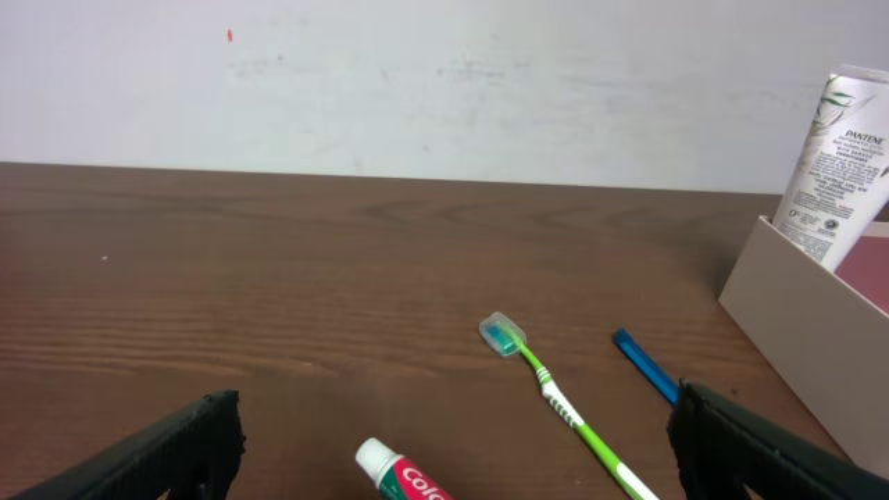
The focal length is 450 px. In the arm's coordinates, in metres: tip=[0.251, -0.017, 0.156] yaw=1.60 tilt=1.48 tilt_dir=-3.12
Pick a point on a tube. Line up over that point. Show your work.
Tube: pixel (835, 199)
Going straight down, the gripper lands: below the image
Gap right in the image ≈ 0.285 m
Gap up in the image ≈ 0.235 m
Image right, in the arm's axes = (cos(yaw), sin(yaw)) = (cos(1.60), sin(1.60)) = (-0.029, 1.000)
Image up, in the arm's axes = (-sin(yaw), cos(yaw)) = (-1.000, -0.029)
Move = gap right × image right + gap up × image up = 0.285 × (-0.029, 1.000) + 0.235 × (-1.000, -0.029) = (-0.243, 0.278) m
Target = tip + move = (0.251, -0.017) + (-0.243, 0.278) = (0.008, 0.261) m
Distance to move = √((-0.243)² + 0.278²) = 0.369 m
Already lined up (within 0.02 m)? 0.369 ≥ 0.02, so no
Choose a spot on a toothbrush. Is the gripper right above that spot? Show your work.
Toothbrush: pixel (504, 338)
Going straight down, the gripper lands: below the image
Gap right in the image ≈ 0.059 m
Gap up in the image ≈ 0.198 m
Image right, in the arm's axes = (cos(yaw), sin(yaw)) = (cos(1.60), sin(1.60)) = (-0.029, 1.000)
Image up, in the arm's axes = (-sin(yaw), cos(yaw)) = (-1.000, -0.029)
Move = gap right × image right + gap up × image up = 0.059 × (-0.029, 1.000) + 0.198 × (-1.000, -0.029) = (-0.200, 0.053) m
Target = tip + move = (0.251, -0.017) + (-0.200, 0.053) = (0.051, 0.036) m
Distance to move = √((-0.200)² + 0.053²) = 0.207 m
Lined up (within 0.02 m)? 0.207 ≥ 0.02, so no
